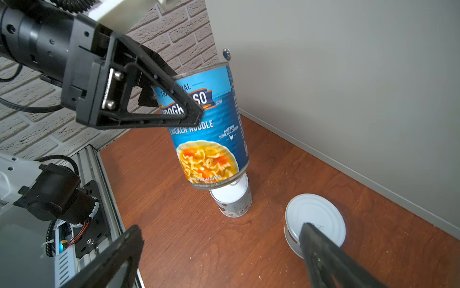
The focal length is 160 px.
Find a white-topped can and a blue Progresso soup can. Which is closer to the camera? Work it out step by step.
White-topped can: at (309, 208), depth ≈ 24.2 cm
Blue Progresso soup can: at (211, 148), depth ≈ 16.0 cm
Compare the depths: 16.0 < 24.2
Closer to the camera: blue Progresso soup can
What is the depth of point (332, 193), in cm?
30.4
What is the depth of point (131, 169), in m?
0.49
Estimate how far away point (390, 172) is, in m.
0.25
